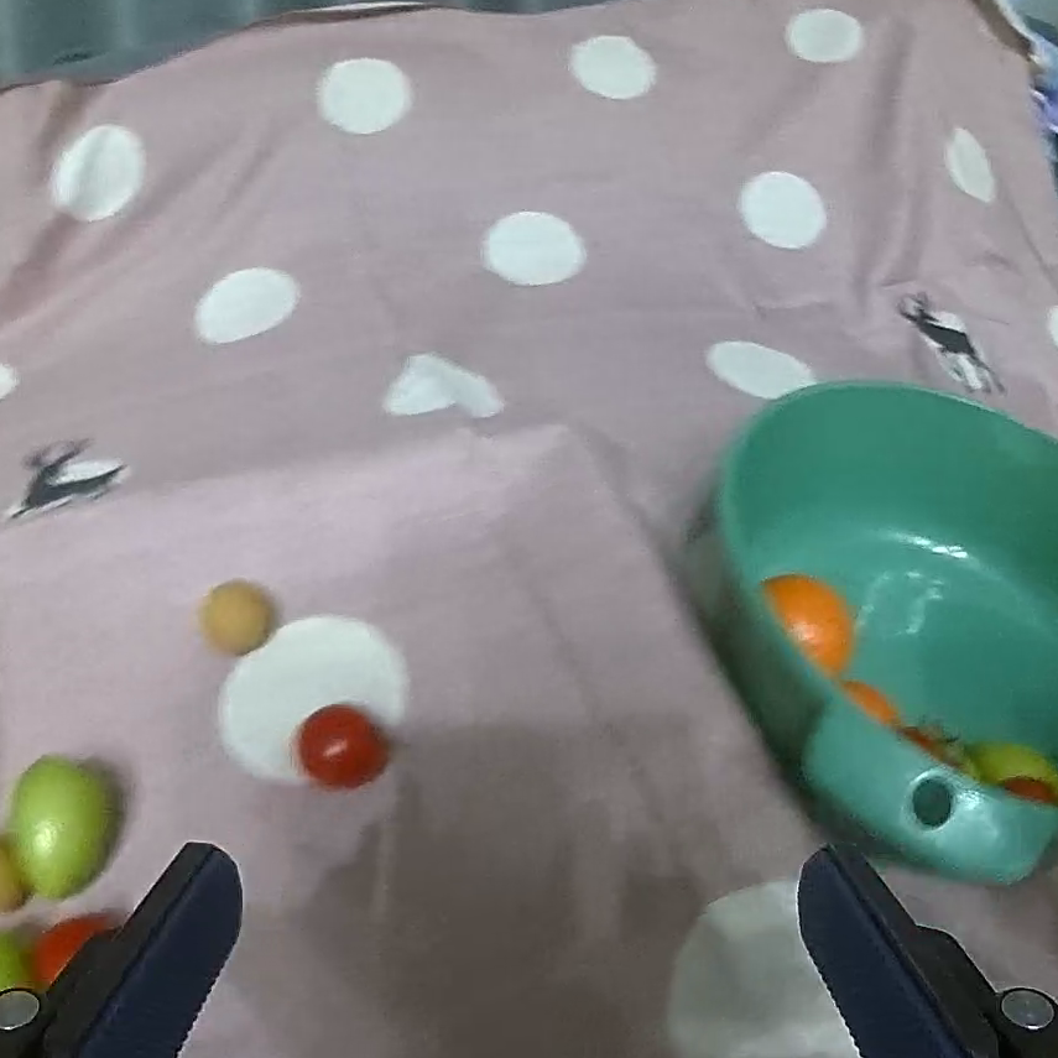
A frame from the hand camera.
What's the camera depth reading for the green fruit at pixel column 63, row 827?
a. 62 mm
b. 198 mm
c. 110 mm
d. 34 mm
b
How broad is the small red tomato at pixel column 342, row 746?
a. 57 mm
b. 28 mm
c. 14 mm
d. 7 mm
b
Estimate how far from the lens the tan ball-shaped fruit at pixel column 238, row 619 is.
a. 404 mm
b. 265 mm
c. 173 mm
b
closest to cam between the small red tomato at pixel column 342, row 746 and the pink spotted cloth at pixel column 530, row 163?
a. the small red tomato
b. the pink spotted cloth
a
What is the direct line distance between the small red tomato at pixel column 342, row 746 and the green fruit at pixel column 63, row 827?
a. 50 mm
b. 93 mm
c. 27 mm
b
